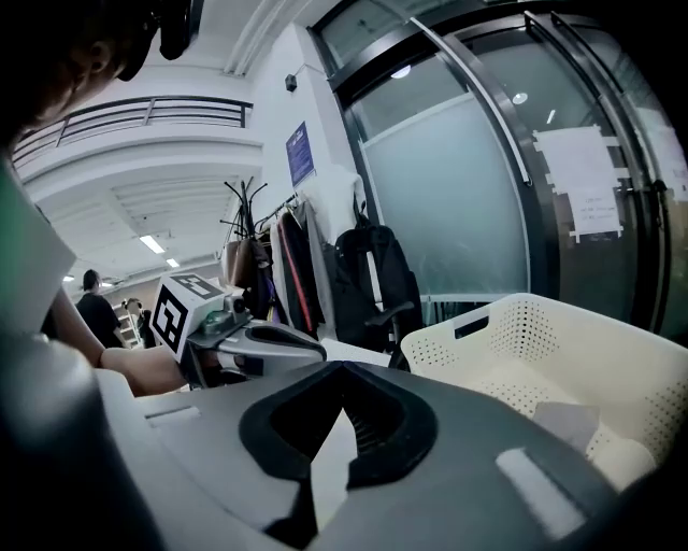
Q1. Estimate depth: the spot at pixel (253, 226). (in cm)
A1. Estimated at 97.0 centimeters.

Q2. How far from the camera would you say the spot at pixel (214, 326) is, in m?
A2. Depth: 0.134 meters.

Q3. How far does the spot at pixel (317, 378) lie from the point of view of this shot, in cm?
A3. It's about 8.0 centimeters away.

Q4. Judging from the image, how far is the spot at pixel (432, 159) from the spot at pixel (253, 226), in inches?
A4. Somewhere around 48.4 inches.

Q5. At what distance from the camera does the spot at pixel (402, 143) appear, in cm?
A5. I'd estimate 89.1 centimeters.

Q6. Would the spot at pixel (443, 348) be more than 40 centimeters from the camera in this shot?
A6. No.

